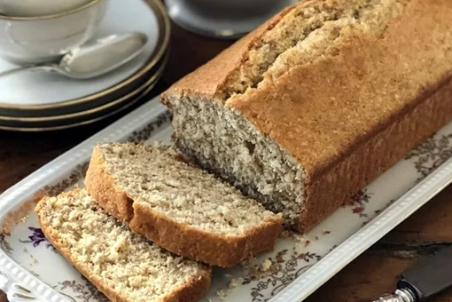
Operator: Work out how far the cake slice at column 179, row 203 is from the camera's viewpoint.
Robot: 71.9 centimetres.
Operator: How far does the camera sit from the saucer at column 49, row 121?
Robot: 78.2 centimetres.
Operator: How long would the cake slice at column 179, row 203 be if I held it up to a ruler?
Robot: 10.6 centimetres.
